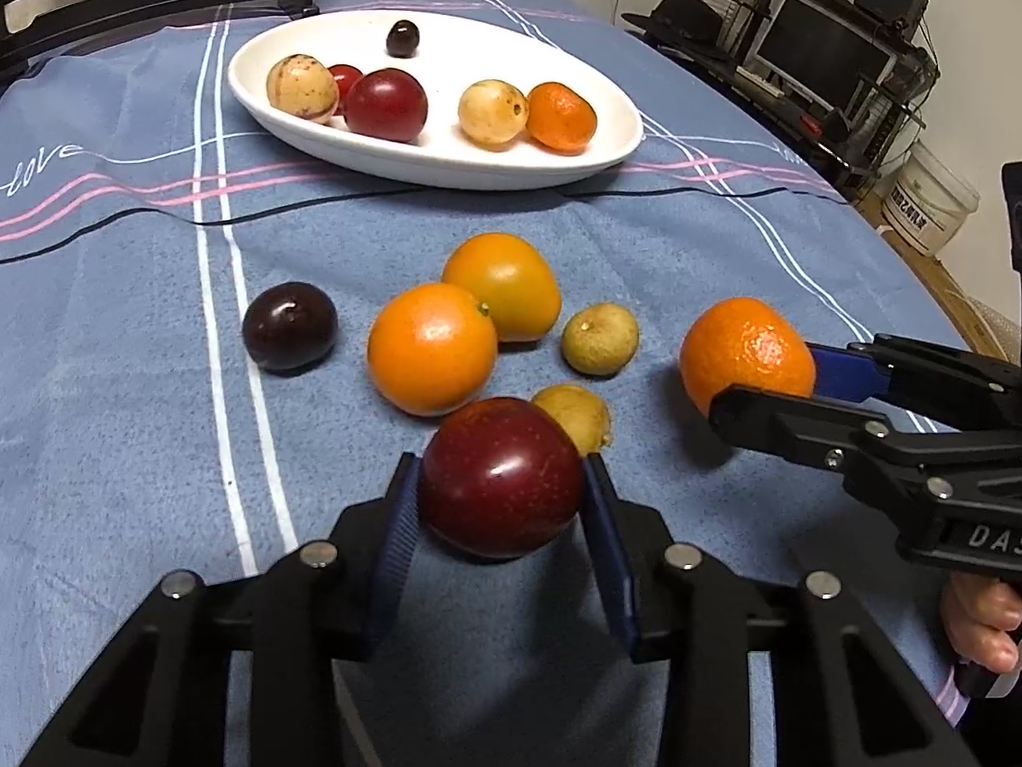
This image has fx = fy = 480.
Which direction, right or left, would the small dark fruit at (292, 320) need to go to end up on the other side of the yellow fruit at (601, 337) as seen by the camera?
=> right
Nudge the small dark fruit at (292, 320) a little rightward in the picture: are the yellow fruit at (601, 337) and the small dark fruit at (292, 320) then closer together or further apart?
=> closer together
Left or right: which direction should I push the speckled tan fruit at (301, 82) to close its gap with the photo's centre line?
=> right
